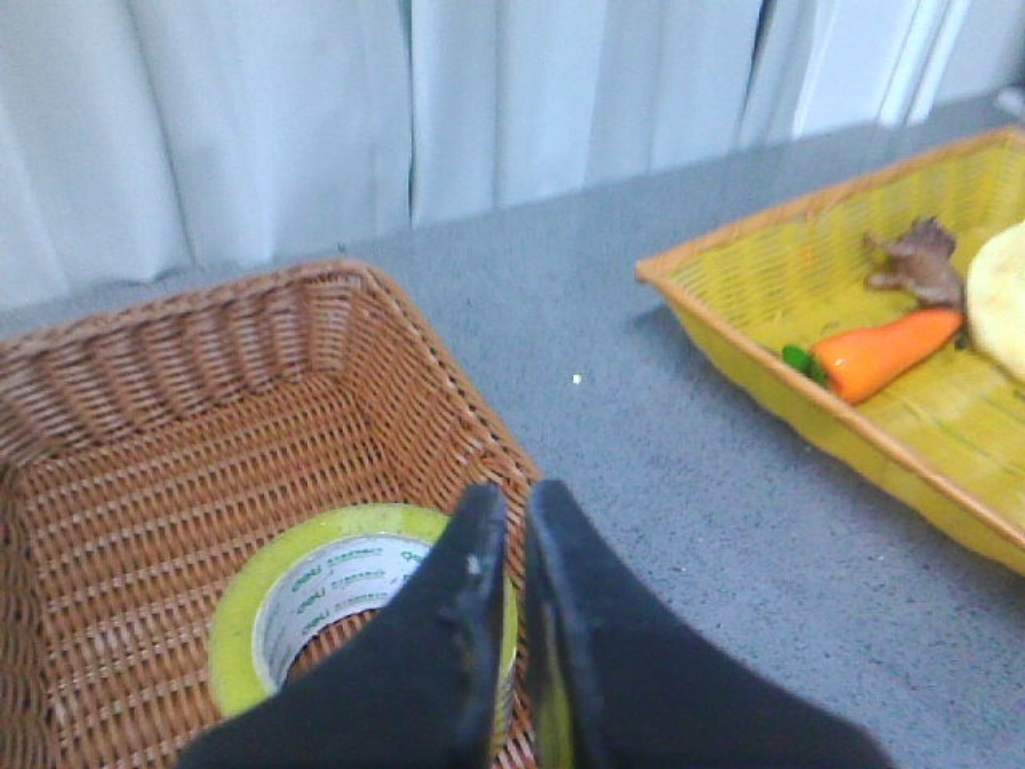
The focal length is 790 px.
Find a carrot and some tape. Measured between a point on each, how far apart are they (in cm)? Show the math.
Carrot: at (859, 361), depth: about 45.2 cm
Tape: at (340, 564), depth: about 31.3 cm
Offset in the image plane: about 27.6 cm
Depth offset = 45.2 - 31.3 = 13.9 cm
Distance = sqrt(offset in the image plane^2 + depth offset^2) = sqrt(27.6^2 + 13.9^2) = 30.9 cm
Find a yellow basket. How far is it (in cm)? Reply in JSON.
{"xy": [774, 279], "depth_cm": 53.0}
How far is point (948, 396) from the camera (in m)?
0.488
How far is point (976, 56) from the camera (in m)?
0.869
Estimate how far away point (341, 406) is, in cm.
44.3
